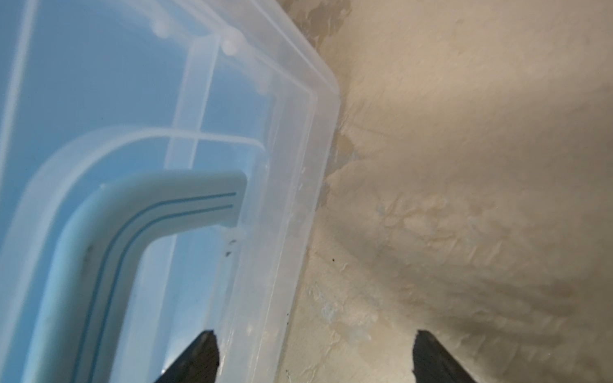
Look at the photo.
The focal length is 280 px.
Please tell me the depth of pixel (468, 359) as seen from the camera. Tell me briefly.
Answer: That's 10.0 centimeters.
Please estimate how far pixel (483, 225) lies from pixel (468, 359). Tell me briefly.
Answer: The distance is about 4.7 centimeters.
I wonder if pixel (370, 163) is further away from the camera than pixel (560, 195). Yes or no?
Answer: yes
By what amount is pixel (339, 123) deeper than pixel (483, 225)? Tell me briefly.
Answer: I'd say 5.6 centimeters.
Estimate depth: pixel (387, 310). Tell me briefly.
Answer: Close to 12.4 centimeters.
